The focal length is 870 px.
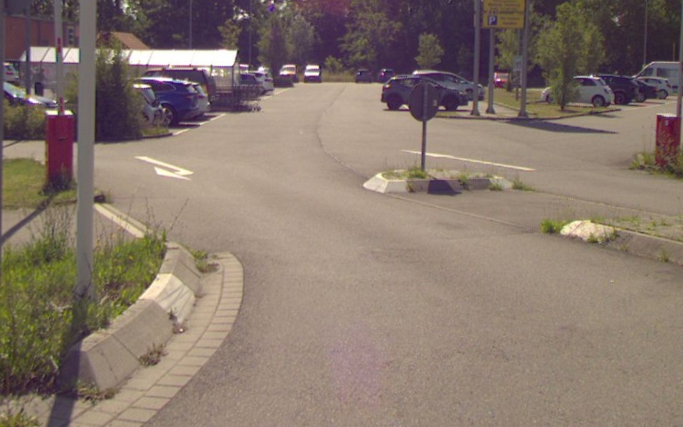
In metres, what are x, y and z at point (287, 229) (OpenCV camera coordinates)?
(-0.57, 0.15, 9.15)

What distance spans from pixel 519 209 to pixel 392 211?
1.65 meters

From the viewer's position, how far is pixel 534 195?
12.7 metres

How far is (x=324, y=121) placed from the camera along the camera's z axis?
30.8m

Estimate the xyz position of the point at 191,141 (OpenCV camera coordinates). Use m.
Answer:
(-3.98, -1.83, 22.73)

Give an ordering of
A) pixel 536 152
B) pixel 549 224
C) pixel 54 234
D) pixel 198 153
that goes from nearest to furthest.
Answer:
pixel 54 234, pixel 549 224, pixel 198 153, pixel 536 152

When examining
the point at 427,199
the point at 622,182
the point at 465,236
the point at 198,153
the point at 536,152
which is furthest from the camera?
the point at 536,152

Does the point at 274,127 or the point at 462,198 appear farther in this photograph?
the point at 274,127

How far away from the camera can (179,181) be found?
1326 centimetres

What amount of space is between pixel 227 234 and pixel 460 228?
8.53 ft

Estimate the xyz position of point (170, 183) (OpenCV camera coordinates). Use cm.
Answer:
(-258, -43, 1294)

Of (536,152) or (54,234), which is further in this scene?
(536,152)

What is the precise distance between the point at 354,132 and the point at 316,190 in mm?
14305

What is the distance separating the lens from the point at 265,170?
15.1 metres

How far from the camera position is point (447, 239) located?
8.71 metres

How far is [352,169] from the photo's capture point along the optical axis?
51.0 feet

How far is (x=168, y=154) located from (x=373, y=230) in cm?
1021

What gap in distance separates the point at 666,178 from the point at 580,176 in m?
1.63

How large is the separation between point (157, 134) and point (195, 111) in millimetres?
5028

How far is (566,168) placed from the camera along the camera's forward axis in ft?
55.4

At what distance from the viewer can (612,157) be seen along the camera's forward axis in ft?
64.9

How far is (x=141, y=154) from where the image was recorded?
18.4 metres

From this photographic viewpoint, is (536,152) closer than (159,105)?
Yes
